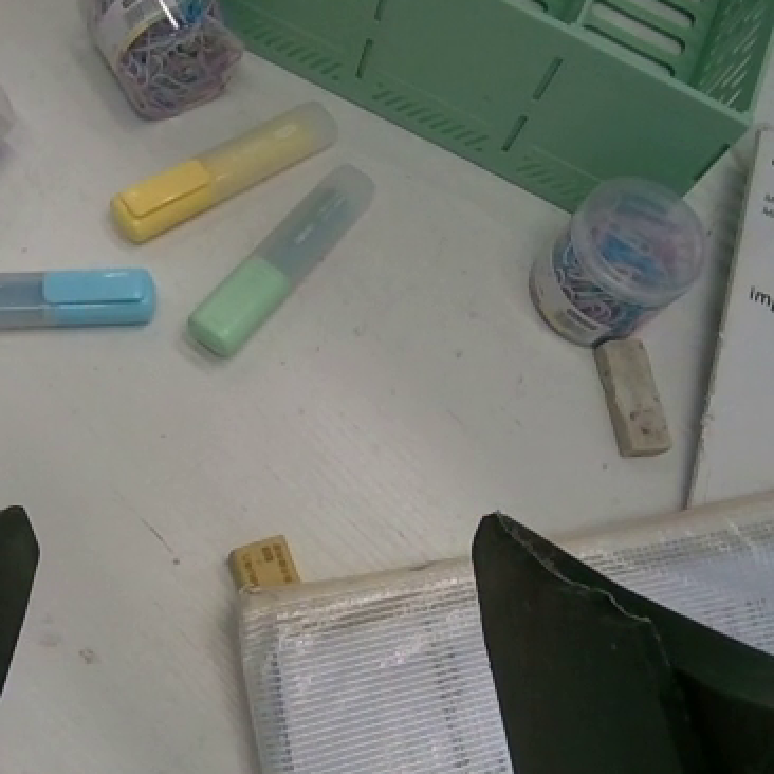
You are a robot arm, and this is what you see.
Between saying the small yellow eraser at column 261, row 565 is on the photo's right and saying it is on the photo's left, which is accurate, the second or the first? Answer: the second
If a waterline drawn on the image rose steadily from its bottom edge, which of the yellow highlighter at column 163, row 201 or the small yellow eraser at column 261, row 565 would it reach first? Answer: the small yellow eraser
